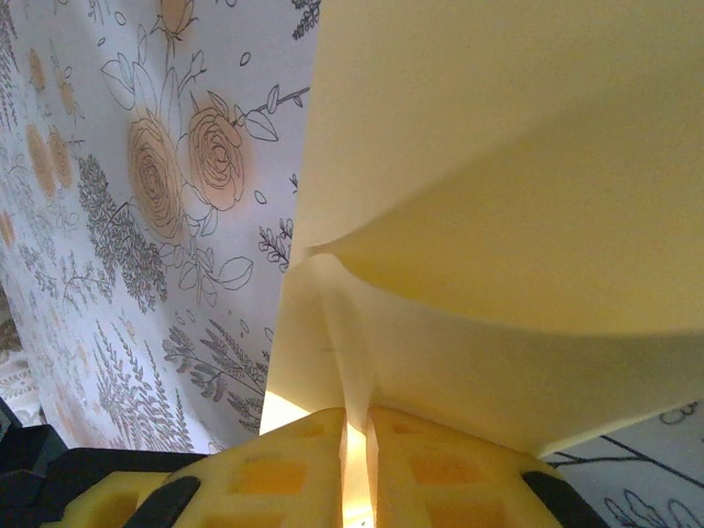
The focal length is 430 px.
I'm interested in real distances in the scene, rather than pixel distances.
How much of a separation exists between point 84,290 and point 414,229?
0.240 meters

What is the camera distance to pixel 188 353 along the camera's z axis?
15.7cm

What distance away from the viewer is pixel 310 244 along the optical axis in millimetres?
84

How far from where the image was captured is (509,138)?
5.5cm

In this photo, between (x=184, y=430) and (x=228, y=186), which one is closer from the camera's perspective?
(x=228, y=186)

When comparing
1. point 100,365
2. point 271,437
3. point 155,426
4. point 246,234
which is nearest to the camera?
point 271,437

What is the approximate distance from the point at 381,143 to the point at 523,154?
23 mm

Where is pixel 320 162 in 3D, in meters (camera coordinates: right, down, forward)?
(-0.006, -0.019, 0.080)

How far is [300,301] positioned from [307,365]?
15mm

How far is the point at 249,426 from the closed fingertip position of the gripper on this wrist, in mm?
60

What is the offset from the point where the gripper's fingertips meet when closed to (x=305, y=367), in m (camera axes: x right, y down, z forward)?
(-0.012, -0.013, 0.001)

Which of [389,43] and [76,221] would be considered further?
[76,221]

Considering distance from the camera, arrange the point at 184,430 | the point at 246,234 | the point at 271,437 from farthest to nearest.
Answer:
the point at 184,430, the point at 246,234, the point at 271,437

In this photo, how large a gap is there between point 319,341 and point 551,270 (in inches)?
1.93

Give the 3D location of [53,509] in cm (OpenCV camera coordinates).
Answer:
(-6.9, 5.7, 9.8)

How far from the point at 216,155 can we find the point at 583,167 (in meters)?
0.088

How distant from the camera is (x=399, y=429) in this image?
0.255 ft

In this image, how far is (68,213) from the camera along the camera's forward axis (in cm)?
22.2

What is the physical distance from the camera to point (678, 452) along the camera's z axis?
0.176 feet

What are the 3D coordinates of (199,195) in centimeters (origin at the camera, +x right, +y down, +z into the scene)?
(-4.4, -1.9, 12.1)

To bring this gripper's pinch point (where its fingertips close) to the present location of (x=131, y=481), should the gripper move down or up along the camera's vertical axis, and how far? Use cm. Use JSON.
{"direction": "down", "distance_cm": 1.9}

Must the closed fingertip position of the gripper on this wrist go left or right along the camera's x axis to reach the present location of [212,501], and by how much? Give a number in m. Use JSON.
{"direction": "left", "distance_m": 0.020}

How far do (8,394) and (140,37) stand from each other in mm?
660

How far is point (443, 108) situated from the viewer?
60 mm

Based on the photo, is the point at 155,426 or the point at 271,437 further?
the point at 155,426

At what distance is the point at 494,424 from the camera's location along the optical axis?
2.65 inches

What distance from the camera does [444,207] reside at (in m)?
0.063
